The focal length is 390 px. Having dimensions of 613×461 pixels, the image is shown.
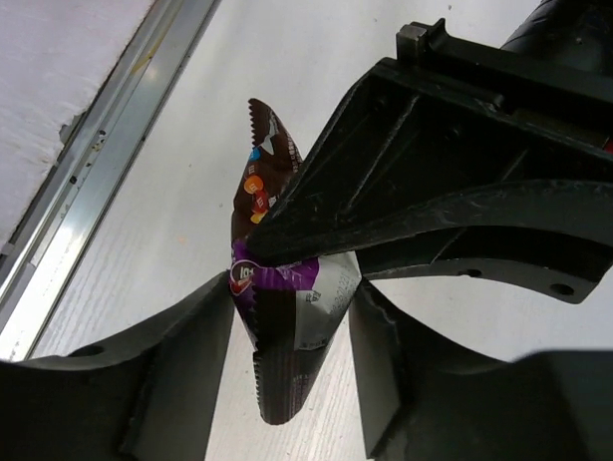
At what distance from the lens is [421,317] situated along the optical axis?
0.34 meters

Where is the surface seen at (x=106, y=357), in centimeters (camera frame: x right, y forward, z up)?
(-3.6, 6.9, -2.3)

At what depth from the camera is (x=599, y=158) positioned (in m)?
0.11

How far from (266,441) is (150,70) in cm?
29.7

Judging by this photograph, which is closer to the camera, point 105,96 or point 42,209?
point 42,209

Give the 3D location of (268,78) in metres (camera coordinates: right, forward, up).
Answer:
(-0.033, 0.339, 0.131)

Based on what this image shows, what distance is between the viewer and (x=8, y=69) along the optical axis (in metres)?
0.27

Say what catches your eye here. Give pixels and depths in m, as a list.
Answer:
- brown snack packet [282, 363]: 0.127 m

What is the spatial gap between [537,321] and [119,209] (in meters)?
0.40

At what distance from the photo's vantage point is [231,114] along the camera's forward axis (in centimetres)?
32.1

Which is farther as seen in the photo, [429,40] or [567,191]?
[429,40]

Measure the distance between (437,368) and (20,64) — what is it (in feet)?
1.09

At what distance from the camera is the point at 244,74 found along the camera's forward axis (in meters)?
0.33

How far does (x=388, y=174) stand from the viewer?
135 millimetres

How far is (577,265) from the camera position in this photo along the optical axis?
13.5 cm

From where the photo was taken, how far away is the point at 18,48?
0.27 m

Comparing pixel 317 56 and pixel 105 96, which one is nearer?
pixel 105 96

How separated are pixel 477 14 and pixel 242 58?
294mm
